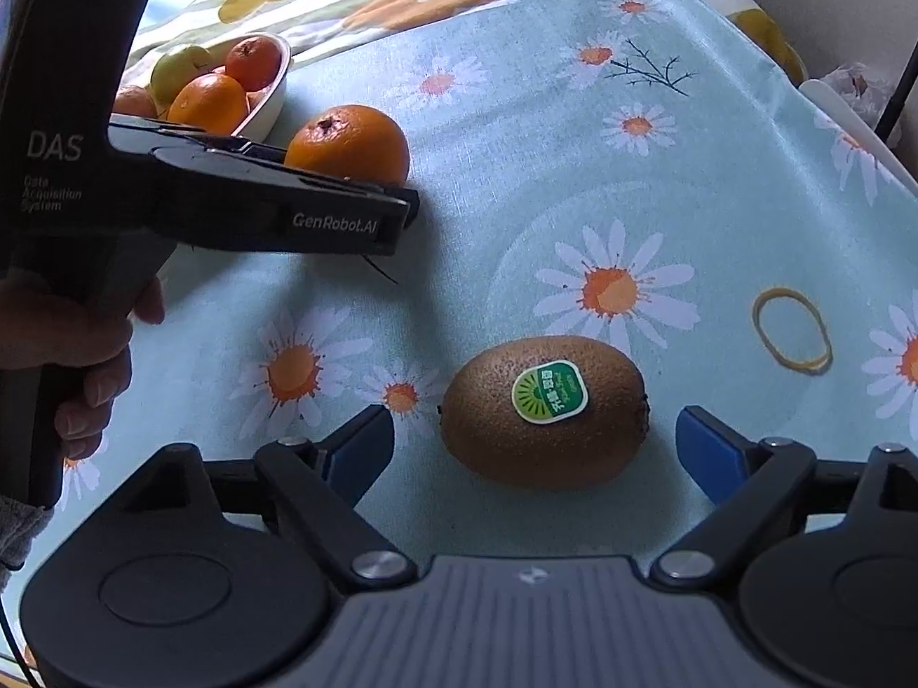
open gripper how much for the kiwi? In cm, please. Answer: 6.5 cm
